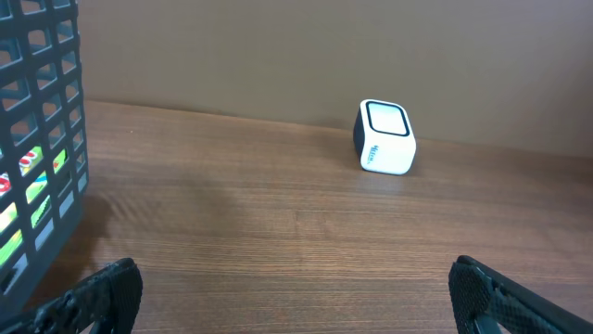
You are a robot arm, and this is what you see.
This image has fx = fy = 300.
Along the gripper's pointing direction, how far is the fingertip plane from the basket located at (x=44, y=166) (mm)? 134 mm
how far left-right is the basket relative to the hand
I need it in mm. left: 194 mm
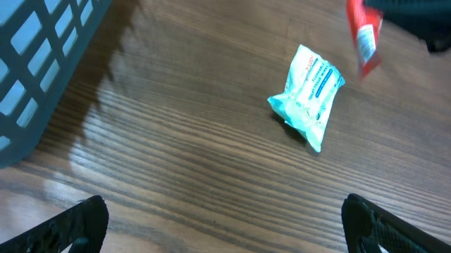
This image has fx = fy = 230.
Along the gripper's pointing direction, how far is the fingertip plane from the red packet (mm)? 183 mm
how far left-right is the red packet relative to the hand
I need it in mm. right: 139 mm
